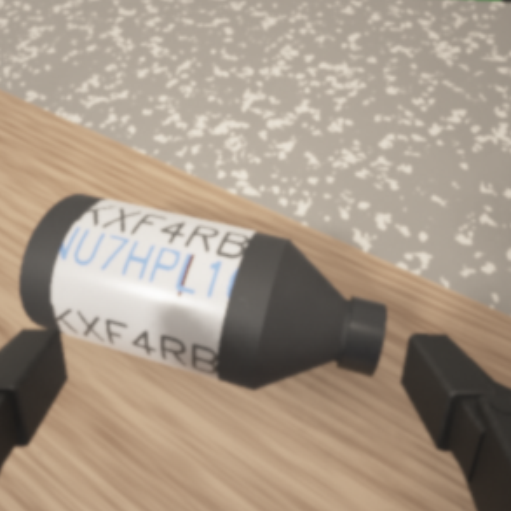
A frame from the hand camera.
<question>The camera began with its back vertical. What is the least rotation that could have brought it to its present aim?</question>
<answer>59 degrees</answer>
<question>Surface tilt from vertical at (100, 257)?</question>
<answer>74 degrees</answer>
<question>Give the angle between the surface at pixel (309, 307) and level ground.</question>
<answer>36 degrees</answer>
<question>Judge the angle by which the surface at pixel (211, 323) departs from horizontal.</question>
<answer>39 degrees</answer>
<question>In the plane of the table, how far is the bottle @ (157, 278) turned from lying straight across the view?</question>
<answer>16 degrees</answer>
